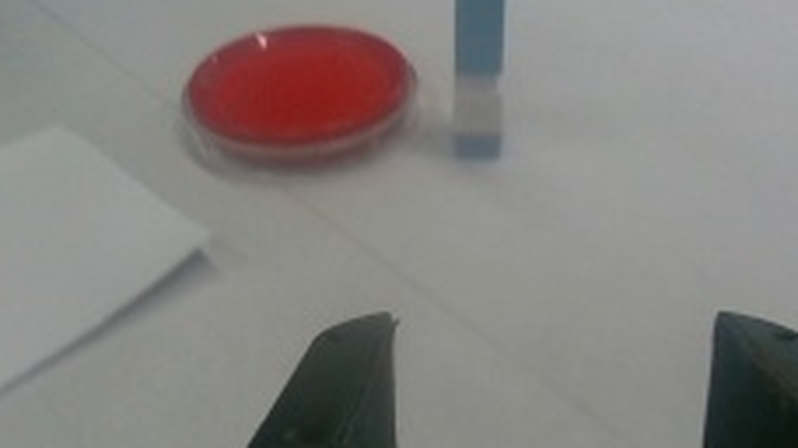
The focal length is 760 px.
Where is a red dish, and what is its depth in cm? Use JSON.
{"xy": [302, 89], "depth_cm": 26.3}
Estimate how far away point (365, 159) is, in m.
0.26
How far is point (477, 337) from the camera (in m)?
0.20
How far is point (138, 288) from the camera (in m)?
0.21
